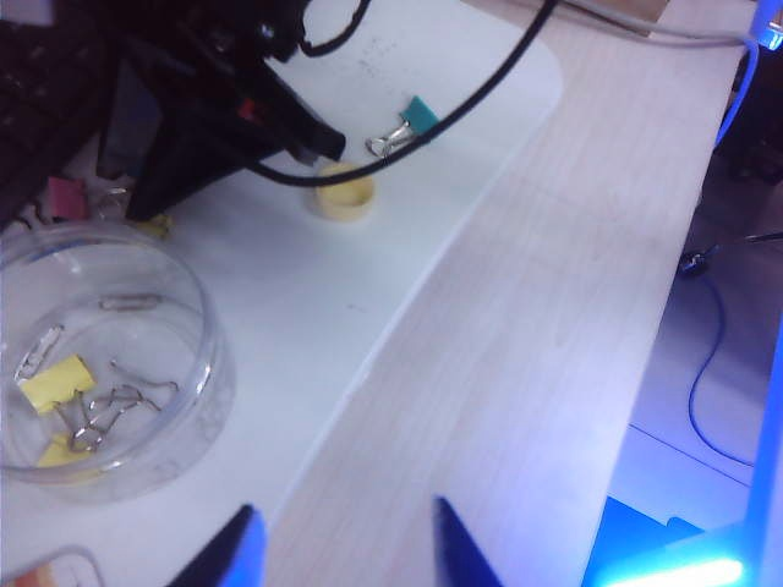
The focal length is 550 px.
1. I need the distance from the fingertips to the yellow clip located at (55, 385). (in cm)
Roughly 21.5 cm
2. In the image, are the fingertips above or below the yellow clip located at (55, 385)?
Below
